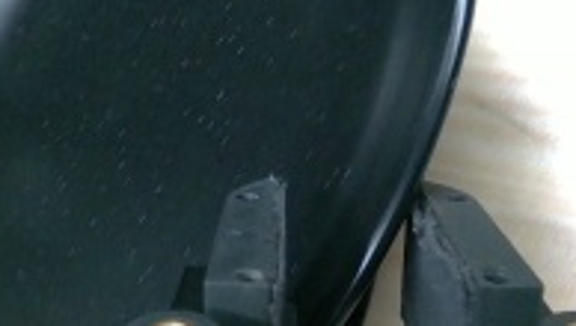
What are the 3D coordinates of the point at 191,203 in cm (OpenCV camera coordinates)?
(-2.5, 1.0, 16.8)

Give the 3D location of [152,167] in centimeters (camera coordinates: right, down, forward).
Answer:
(-3.8, 0.1, 18.1)

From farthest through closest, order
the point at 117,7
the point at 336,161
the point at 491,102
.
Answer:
the point at 117,7 → the point at 491,102 → the point at 336,161

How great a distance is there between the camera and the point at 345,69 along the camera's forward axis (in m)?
0.142

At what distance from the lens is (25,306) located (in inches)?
7.26

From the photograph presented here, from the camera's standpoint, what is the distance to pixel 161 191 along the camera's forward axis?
0.577 ft

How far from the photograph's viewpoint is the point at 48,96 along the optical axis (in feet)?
0.699

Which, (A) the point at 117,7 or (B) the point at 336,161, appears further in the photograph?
(A) the point at 117,7

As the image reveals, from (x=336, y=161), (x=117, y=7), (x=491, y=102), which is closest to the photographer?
(x=336, y=161)

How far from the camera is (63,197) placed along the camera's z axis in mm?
195

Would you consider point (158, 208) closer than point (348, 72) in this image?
No

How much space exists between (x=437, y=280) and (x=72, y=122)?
15.2 centimetres

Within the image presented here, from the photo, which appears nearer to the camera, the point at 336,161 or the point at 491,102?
the point at 336,161

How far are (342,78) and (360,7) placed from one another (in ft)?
0.055

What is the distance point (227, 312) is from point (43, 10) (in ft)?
0.607

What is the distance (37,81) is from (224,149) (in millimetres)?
87

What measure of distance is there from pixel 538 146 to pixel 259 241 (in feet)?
0.327

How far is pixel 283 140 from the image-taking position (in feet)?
0.506

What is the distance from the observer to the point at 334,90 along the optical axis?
0.144 m

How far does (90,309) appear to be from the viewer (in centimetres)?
17.3

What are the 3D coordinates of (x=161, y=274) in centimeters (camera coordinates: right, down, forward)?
(-3.2, 2.9, 16.4)

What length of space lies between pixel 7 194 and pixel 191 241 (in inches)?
3.11

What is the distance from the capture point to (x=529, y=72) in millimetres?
168
